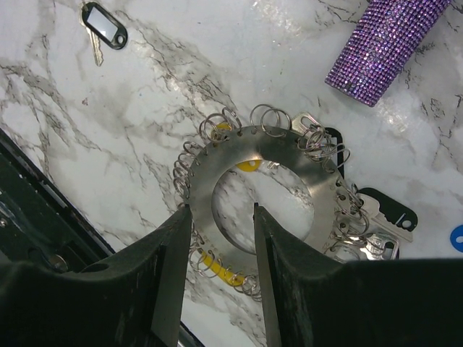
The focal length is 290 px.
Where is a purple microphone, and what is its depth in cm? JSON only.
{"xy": [393, 27], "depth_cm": 15.3}
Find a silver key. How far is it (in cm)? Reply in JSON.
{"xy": [370, 206], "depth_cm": 21.2}
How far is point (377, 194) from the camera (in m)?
0.211
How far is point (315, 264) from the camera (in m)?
0.075
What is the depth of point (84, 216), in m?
0.314
